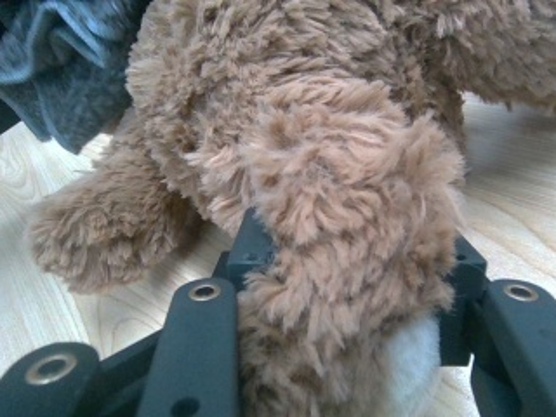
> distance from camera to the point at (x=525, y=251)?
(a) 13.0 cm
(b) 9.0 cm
(a)
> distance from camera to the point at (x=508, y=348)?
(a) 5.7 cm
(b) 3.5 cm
(a)
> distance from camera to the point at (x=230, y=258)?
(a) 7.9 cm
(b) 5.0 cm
(a)
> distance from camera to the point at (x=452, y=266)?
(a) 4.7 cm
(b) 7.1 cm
(b)
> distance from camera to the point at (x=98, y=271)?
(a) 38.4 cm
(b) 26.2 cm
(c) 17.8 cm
(c)
